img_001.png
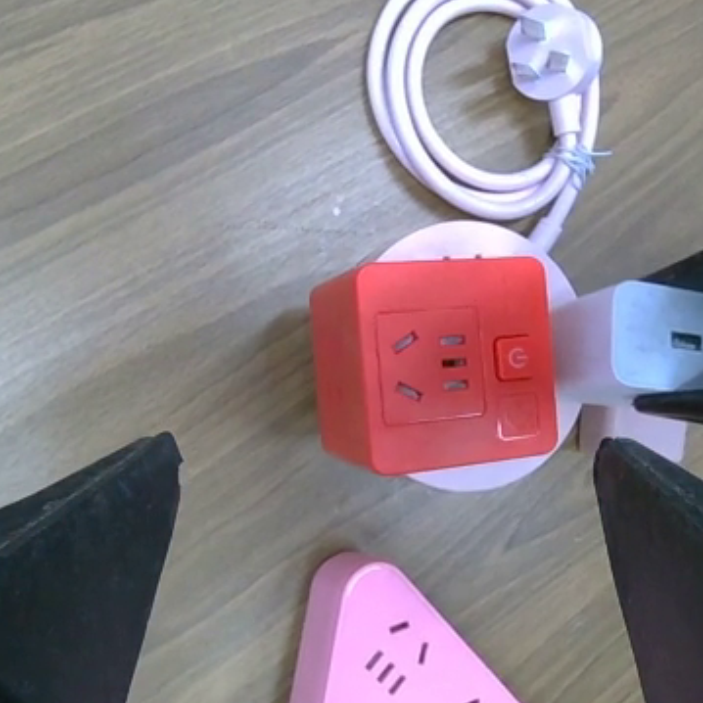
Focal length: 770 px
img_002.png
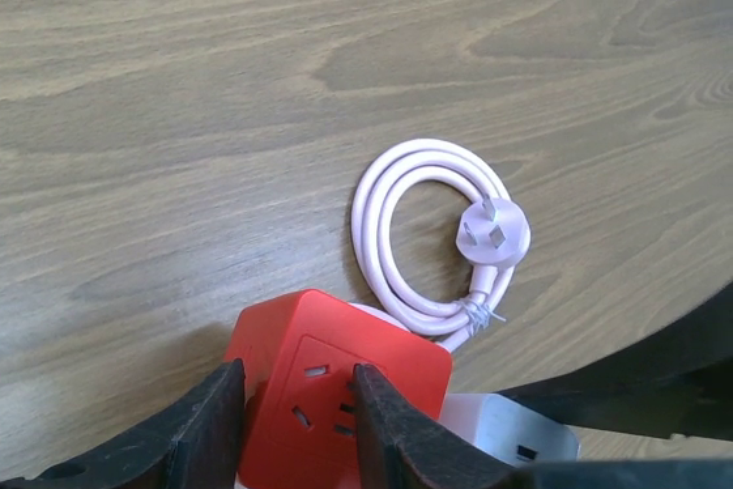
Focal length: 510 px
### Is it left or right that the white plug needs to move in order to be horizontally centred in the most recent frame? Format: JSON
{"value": "left"}

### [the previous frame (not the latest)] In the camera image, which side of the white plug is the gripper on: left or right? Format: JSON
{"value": "left"}

